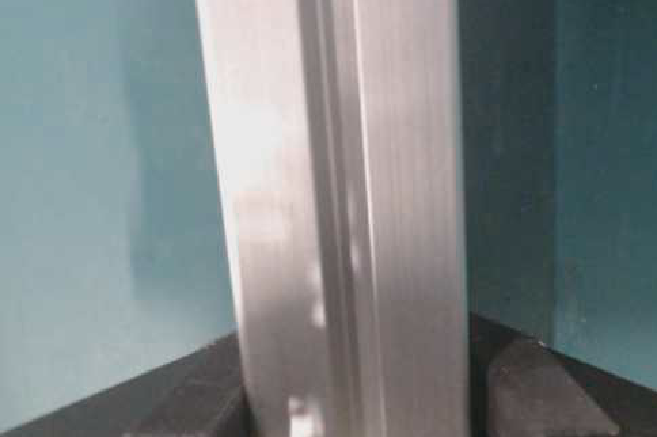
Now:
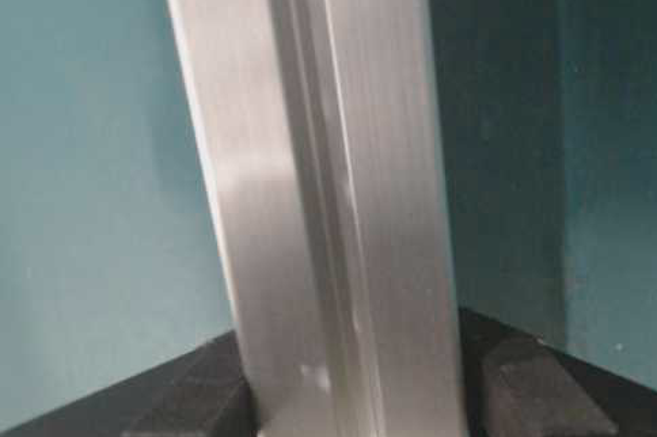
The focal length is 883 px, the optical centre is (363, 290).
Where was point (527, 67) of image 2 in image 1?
[544, 79]
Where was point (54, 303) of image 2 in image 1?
[27, 310]
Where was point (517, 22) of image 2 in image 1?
[536, 31]
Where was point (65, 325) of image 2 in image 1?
[36, 334]
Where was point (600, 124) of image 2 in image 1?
[618, 144]
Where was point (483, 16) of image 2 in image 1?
[501, 23]
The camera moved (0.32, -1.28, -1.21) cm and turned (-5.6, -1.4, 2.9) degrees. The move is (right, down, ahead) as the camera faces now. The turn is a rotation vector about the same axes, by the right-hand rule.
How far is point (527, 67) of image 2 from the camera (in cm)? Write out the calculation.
Same point in image 1: (544, 79)
Lens distortion: small
Without the rotation = (544, 79) rotated by (5.6, 1.4, -2.9) degrees = (559, -26)
Disparity in y = -26 − 67 = -93 px
Pixels from centre = -26 − 290 = -316 px
Depth = (focal length × move down − pixels from centre × move ahead) ÷ disparity = (883 × (-1.28) − (-316) × (-1.21)) ÷ (-93) = (-1130.24 − 382.36) ÷ (-93) = -1512.6 ÷ (-93) = 16.3 cm
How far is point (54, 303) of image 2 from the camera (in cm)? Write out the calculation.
Same point in image 1: (27, 310)
Lens distortion: small
Without the rotation = (27, 310) rotated by (5.6, 1.4, -2.9) degrees = (50, 240)
Disparity in y = 240 − 303 = -63 px
Pixels from centre = 240 − 290 = -50 px
Depth = (focal length × move down − pixels from centre × move ahead) ÷ disparity = (883 × (-1.28) − (-50) × (-1.21)) ÷ (-63) = (-1130.24 − 60.5) ÷ (-63) = -1190.74 ÷ (-63) = 18.9 cm
